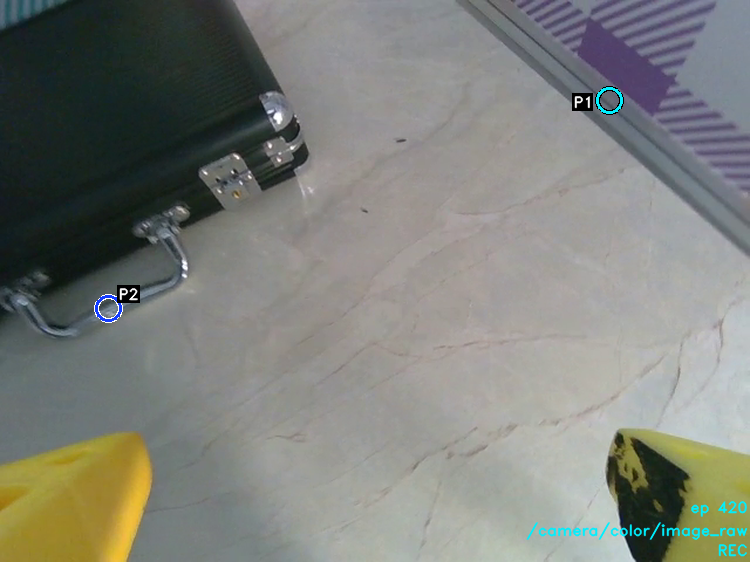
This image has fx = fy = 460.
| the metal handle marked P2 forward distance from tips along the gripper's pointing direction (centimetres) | 18.3 |
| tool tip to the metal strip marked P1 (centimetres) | 34.2 |
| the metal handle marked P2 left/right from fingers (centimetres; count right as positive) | -16.7 |
